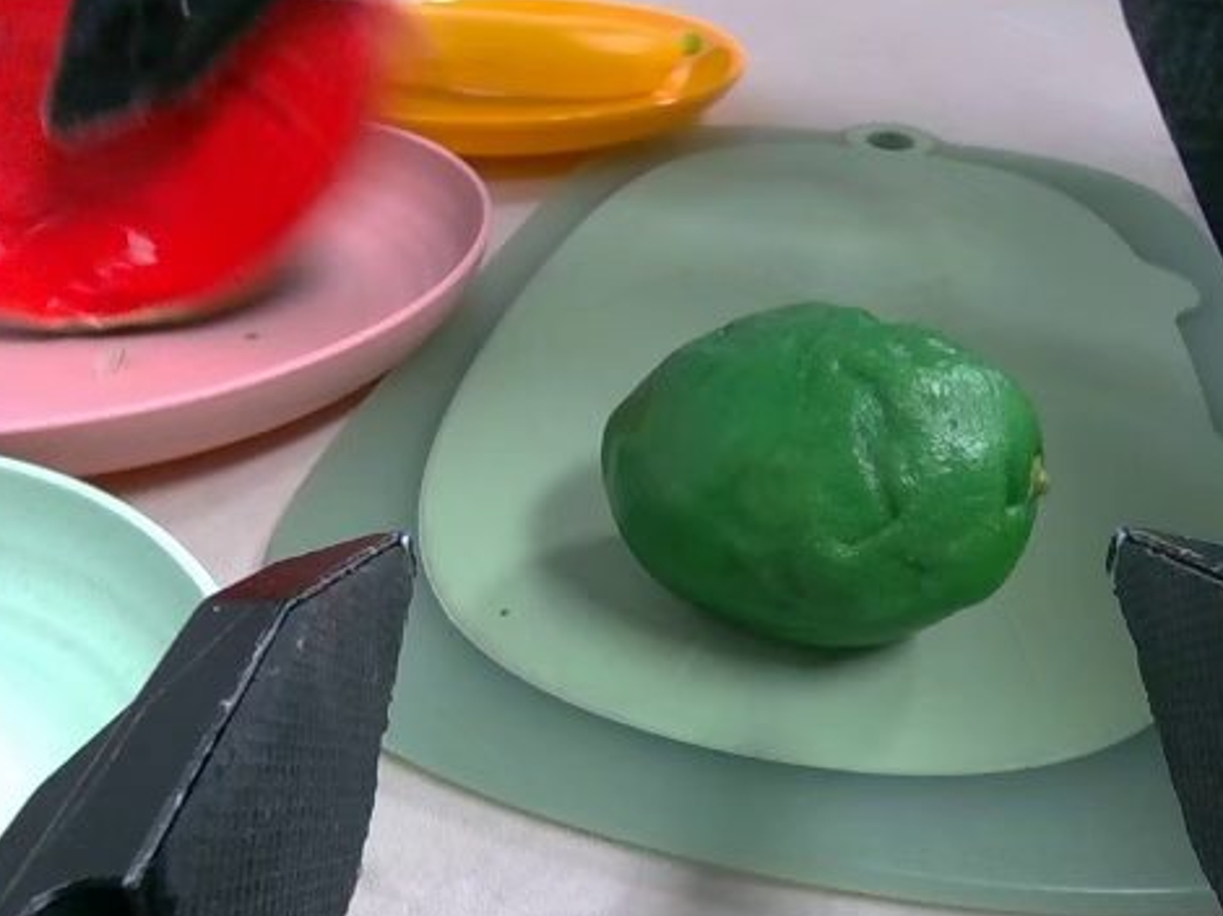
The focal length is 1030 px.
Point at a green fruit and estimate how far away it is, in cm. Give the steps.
Location: (823, 474)
Edges: (642, 386), (1015, 564)
Size in the image = sqrt((1015 - 642)^2 + (564 - 386)^2) = 413 px
Physical size: about 6.3 cm
Depth = focal length * physical size / size in the image = 1030 * 6.3 / 413 = 15.7 cm
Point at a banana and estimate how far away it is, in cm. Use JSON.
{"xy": [688, 42], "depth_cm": 42.9}
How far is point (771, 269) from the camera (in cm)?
29.9
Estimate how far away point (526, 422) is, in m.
0.227
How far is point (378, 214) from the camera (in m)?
0.311
